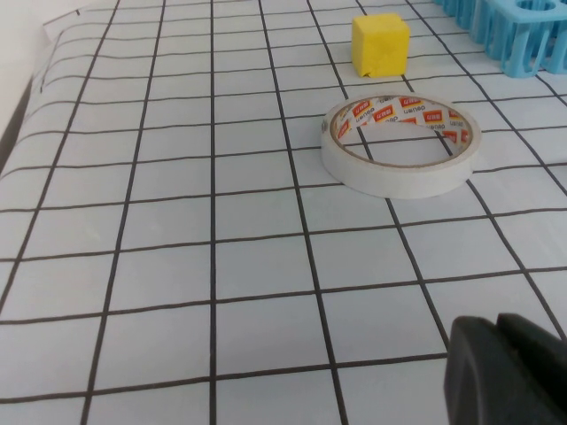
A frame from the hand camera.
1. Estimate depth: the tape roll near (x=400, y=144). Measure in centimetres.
35.7
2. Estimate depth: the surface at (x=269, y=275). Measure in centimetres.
26.8
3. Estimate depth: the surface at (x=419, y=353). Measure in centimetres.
23.0
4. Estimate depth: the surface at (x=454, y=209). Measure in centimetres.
30.3
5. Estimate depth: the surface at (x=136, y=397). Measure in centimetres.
21.8
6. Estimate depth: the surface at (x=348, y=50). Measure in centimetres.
48.1
